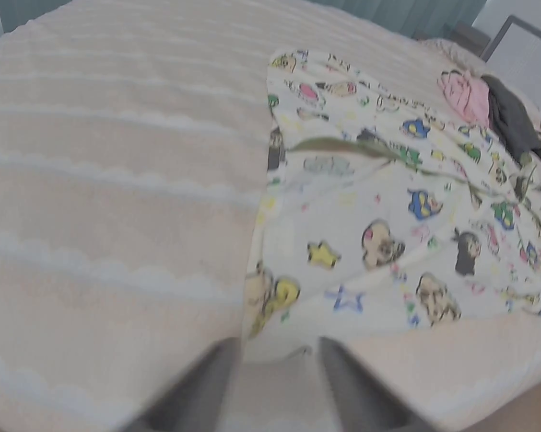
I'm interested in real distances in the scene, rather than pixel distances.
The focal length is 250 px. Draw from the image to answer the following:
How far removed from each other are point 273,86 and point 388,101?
0.178 metres

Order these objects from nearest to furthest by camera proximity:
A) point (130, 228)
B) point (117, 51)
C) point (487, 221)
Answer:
point (130, 228), point (487, 221), point (117, 51)

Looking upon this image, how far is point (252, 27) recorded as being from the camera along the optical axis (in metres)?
0.468

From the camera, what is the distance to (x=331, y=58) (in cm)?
34.9

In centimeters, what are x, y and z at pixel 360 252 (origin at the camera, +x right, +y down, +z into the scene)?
(6.7, 2.7, 17.9)

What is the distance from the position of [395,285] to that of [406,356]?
0.172 ft

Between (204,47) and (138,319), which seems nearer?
(138,319)

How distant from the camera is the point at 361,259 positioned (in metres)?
0.175

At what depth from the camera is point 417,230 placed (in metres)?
0.208

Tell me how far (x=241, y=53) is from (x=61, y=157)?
0.314 m

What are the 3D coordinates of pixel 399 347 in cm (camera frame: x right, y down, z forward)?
(8.8, 9.1, 14.7)

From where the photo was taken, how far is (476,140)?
0.363 meters

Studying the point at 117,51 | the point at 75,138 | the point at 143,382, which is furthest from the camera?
the point at 117,51

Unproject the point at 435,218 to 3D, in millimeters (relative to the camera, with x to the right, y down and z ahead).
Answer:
(168, 2, 225)

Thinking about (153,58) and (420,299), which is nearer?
(420,299)

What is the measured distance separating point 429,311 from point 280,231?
132 mm

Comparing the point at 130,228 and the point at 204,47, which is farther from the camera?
the point at 204,47

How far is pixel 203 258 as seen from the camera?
0.158 meters

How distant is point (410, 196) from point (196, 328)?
0.224m

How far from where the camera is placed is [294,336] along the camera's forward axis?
13.8 centimetres

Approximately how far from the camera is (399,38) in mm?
875

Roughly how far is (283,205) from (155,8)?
0.637m

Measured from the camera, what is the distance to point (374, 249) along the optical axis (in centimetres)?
18.4
